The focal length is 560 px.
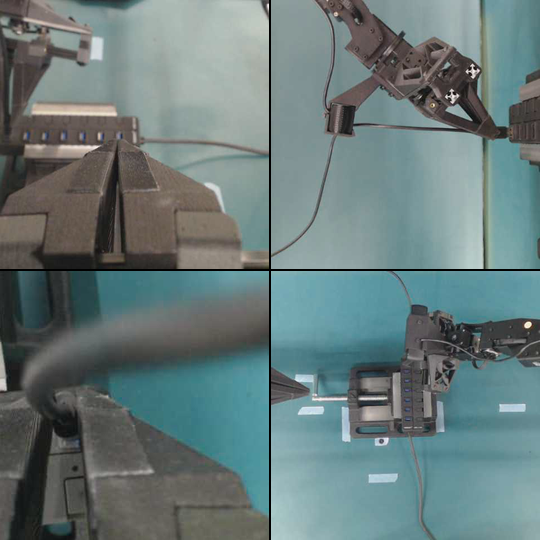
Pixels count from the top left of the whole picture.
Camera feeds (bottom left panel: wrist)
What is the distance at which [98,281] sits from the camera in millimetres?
256

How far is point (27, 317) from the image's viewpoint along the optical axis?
9.74 inches

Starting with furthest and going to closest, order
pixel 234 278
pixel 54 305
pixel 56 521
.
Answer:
pixel 234 278
pixel 54 305
pixel 56 521

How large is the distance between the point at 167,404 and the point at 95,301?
0.06 m

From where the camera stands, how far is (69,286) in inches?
9.57

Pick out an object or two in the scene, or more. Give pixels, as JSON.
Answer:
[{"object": "USB", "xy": [63, 422]}]

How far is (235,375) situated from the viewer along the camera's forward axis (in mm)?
265

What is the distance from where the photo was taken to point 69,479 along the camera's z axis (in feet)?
0.63

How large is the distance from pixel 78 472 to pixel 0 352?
4.9 centimetres

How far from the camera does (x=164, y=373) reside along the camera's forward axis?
0.26 metres

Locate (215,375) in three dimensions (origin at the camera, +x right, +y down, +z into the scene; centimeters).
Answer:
(3.7, -1.4, 26.3)

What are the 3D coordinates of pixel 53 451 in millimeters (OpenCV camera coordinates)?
(-28, 16, 191)

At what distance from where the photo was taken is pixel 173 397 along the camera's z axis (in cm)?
25.7

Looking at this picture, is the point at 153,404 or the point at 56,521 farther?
the point at 153,404

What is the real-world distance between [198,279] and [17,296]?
8.5cm

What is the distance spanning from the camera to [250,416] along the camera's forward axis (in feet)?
0.87

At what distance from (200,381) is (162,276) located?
0.05m

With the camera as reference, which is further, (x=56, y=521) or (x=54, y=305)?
(x=54, y=305)
